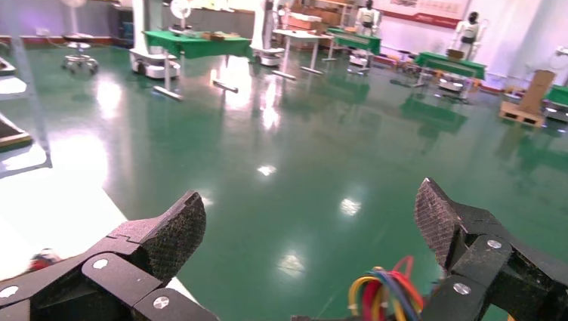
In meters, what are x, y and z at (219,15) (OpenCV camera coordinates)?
(-0.912, -2.048, 4.688)

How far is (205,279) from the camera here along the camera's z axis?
144.4 centimetres

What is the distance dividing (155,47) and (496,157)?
3587 millimetres

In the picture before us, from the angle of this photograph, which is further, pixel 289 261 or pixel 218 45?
pixel 218 45

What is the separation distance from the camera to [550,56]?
4976 millimetres

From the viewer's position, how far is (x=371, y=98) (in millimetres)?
4084

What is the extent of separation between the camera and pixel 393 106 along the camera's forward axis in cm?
395.6

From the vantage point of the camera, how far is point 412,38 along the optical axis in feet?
19.177

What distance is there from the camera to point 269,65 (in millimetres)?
4785

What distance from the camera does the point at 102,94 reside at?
314.8 centimetres

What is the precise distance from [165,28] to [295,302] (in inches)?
128.71

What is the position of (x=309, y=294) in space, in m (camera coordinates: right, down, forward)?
(0.111, 0.592, 1.433)

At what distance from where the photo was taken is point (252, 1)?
4679mm

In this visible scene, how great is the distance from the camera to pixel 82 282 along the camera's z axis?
90 mm

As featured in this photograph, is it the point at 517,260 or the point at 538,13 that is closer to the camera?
the point at 517,260

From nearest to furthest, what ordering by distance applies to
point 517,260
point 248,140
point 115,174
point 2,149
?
1. point 517,260
2. point 2,149
3. point 115,174
4. point 248,140

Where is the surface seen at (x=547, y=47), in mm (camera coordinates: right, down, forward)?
(4009, -1710, 4968)

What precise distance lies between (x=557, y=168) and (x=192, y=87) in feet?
12.471

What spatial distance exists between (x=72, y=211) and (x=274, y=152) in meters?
1.759

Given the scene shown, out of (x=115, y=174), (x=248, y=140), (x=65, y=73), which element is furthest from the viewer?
(x=65, y=73)

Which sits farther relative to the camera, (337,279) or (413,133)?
(413,133)

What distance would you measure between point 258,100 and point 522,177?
2.603 metres

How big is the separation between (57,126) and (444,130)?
3622 millimetres
